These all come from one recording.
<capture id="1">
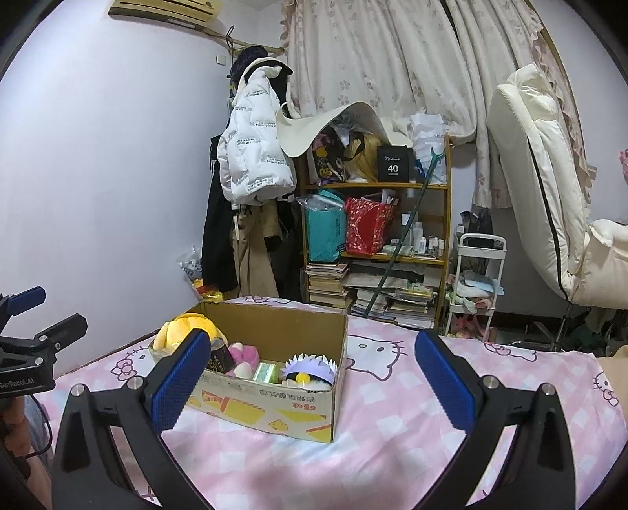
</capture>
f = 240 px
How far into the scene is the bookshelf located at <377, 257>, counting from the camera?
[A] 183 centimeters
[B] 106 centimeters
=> B
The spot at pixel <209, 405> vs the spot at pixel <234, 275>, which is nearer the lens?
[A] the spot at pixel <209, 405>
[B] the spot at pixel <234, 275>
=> A
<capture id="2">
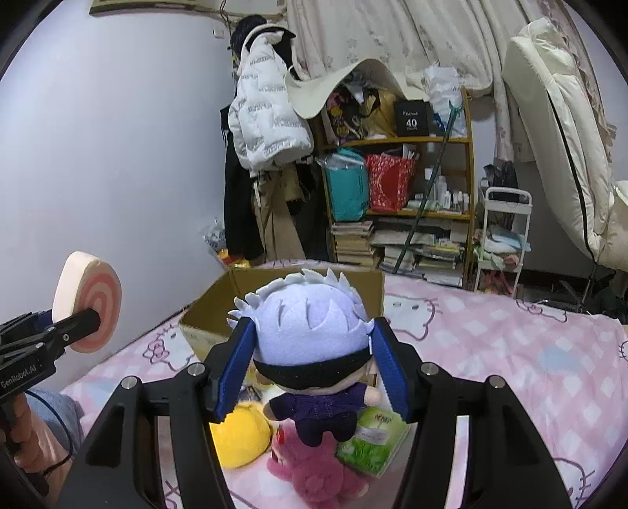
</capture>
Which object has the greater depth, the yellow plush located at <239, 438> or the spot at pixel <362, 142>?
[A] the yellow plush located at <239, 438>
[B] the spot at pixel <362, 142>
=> B
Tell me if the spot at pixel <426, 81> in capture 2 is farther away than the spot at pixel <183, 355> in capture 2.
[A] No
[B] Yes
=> B
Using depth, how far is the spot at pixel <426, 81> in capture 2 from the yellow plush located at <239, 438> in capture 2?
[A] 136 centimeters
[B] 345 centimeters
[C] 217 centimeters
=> A
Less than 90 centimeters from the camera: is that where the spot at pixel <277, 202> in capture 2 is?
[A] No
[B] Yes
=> A
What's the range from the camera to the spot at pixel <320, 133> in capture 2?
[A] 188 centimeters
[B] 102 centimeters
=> B
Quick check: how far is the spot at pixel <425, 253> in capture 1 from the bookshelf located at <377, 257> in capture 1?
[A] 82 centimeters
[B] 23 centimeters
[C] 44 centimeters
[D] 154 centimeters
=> B
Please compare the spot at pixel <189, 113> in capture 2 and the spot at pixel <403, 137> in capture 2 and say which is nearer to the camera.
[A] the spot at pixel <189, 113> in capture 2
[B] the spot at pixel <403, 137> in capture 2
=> B
